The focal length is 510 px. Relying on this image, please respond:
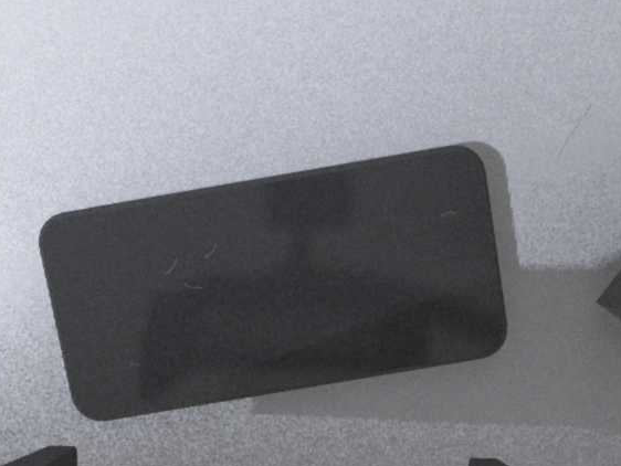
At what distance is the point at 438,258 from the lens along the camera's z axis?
15.9cm

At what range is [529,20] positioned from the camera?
0.163 metres

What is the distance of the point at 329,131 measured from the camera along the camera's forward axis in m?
0.165

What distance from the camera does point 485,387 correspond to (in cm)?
17.0

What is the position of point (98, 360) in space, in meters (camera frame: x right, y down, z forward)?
(-0.067, 0.041, 0.161)

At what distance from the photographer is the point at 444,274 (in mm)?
159

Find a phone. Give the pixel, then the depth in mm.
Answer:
(275,283), 159 mm

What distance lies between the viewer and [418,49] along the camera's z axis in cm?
16.3

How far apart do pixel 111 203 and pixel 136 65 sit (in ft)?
0.148

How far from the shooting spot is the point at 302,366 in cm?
16.1

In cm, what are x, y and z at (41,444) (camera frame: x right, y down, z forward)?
(-9.2, 7.2, 17.1)

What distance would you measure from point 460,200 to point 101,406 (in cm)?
13.2

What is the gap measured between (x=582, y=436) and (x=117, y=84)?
194 millimetres

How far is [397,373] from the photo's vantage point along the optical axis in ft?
0.557

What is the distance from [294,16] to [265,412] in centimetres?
13.0
